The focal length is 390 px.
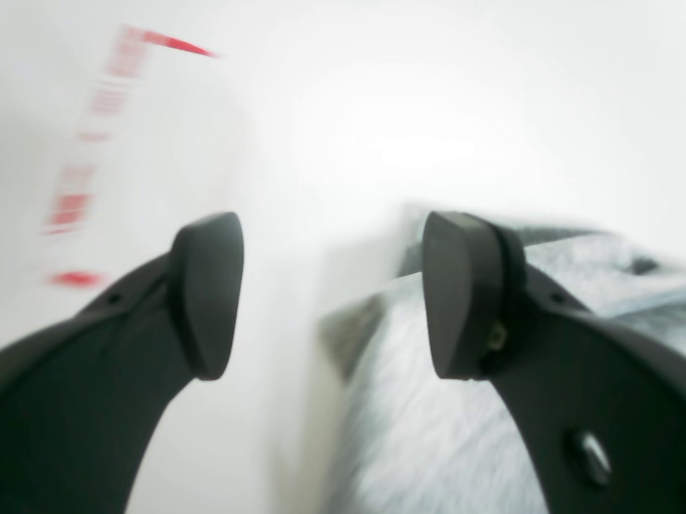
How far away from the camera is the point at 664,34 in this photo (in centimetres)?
28.9

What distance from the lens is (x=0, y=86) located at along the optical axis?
230 mm

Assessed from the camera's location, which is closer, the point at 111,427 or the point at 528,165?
the point at 111,427

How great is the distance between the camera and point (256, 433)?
0.663ft

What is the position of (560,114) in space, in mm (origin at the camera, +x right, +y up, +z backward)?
(147, 96, -265)

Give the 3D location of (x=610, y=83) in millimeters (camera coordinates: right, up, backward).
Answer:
(188, 122, -274)

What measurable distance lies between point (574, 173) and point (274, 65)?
0.680ft

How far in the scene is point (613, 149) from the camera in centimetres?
26.3

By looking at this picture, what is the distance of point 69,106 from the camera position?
23.1cm

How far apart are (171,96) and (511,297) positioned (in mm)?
237

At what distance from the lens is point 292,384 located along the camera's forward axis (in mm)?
210

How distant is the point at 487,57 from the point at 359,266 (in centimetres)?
17.3

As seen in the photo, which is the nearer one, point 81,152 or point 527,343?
point 527,343

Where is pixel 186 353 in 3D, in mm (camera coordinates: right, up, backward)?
(-35, -22, -89)

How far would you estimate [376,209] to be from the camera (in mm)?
237

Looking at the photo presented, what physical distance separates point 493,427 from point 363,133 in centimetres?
18.9

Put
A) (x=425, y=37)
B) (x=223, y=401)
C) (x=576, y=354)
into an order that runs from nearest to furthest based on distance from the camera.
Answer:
1. (x=576, y=354)
2. (x=223, y=401)
3. (x=425, y=37)

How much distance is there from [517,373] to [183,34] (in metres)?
0.28

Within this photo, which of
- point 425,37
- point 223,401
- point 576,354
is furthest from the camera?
point 425,37

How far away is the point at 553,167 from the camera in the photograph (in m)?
0.26

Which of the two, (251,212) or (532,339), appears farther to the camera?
(251,212)

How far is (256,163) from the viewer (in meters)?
0.23

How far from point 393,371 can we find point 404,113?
161 millimetres
